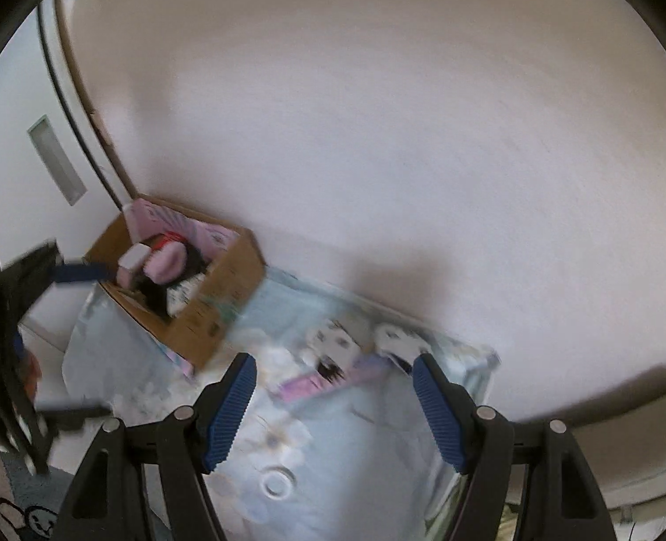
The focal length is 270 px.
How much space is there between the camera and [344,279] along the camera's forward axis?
0.313 m

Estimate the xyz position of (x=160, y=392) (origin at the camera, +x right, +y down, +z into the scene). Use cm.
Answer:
(-24.9, 17.1, 30.4)

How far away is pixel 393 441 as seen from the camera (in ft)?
0.850

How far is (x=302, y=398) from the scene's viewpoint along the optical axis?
0.968ft

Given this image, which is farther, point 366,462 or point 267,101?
point 366,462

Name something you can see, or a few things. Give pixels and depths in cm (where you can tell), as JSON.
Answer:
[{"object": "pale blue flowered table mat", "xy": [332, 449], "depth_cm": 26.0}, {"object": "cardboard box", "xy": [208, 295], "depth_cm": 29.0}, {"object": "white door", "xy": [31, 118]}, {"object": "white ring", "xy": [278, 481]}]

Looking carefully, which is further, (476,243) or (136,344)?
(136,344)

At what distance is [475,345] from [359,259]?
0.177 m

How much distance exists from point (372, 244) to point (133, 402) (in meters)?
0.406

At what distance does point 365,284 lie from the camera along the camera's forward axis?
30.3 cm

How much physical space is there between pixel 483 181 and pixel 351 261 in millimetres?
159

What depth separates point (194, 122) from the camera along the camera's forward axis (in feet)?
0.733

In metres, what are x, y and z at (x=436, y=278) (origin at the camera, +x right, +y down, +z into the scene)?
(0.098, 0.007, 0.244)

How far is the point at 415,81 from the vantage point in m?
0.130

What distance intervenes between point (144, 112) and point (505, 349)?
20.74 inches

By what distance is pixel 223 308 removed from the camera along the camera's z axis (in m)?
0.321

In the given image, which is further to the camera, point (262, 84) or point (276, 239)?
point (276, 239)

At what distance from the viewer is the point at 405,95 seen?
0.140m
